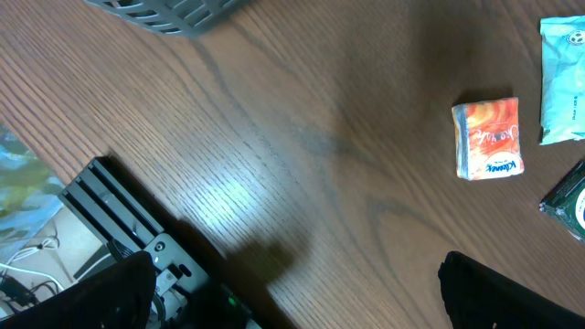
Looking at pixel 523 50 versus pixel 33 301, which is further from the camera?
pixel 33 301

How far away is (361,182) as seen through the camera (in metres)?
0.312

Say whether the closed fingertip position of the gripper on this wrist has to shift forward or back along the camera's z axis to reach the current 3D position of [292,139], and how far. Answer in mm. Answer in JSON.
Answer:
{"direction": "forward", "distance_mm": 216}

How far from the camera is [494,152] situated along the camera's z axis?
273mm

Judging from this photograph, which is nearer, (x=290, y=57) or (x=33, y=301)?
(x=290, y=57)

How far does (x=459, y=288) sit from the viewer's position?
85 mm

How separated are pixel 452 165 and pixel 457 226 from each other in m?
0.064

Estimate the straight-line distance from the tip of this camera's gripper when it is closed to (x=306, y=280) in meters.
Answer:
0.244

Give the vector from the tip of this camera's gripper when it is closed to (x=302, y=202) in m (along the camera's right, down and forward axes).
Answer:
(0.009, 0.005, 0.221)

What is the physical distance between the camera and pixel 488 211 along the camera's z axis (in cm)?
30.8

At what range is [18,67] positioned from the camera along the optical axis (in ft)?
1.047

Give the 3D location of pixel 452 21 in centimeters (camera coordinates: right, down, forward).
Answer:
(15.9, -14.6, 29.7)

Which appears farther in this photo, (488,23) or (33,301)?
(33,301)

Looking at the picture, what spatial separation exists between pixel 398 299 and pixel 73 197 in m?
0.362

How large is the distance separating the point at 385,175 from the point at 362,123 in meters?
0.059

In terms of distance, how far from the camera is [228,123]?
0.313 m

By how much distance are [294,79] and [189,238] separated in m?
0.205

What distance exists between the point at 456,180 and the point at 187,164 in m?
0.284

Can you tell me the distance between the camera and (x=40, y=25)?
0.315 m

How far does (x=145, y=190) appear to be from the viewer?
322mm

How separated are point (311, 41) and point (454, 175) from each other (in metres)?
0.203

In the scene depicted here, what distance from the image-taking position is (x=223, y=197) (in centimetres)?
31.9

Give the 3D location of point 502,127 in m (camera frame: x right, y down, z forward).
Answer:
(0.192, -0.035, 0.271)

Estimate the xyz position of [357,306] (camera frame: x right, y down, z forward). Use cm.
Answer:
(6.9, 15.3, 32.1)

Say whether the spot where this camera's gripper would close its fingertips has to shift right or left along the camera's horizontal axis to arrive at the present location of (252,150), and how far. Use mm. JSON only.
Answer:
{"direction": "left", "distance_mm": 43}
